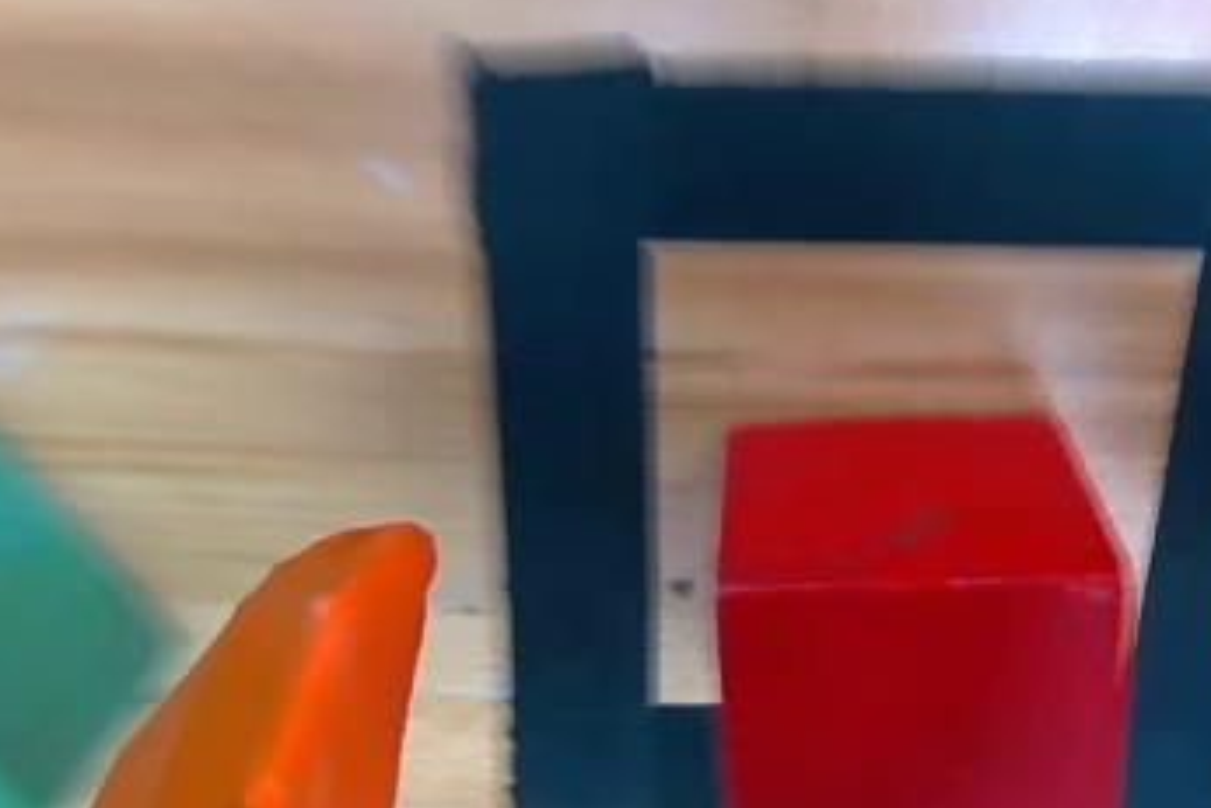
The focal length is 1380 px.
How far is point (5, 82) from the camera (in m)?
0.15
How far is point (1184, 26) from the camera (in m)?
0.15
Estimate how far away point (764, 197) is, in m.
0.16
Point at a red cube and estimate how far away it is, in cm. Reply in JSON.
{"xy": [925, 575], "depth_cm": 13.0}
